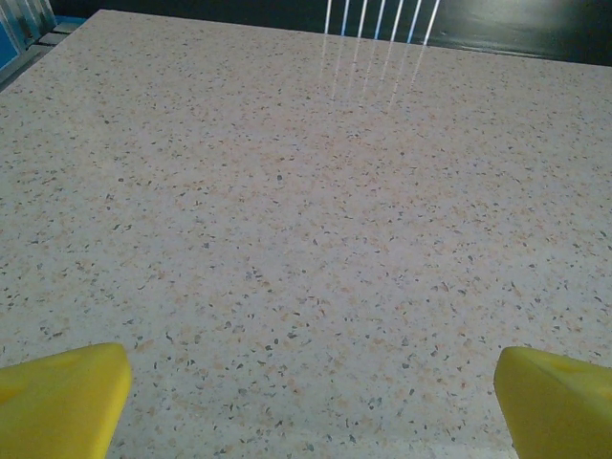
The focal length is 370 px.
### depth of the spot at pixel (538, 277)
Close to 8 in.

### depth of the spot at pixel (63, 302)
Close to 7 in.

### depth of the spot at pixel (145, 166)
Close to 9 in.

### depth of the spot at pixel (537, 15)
Close to 15 in.

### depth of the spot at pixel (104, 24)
Close to 15 in.

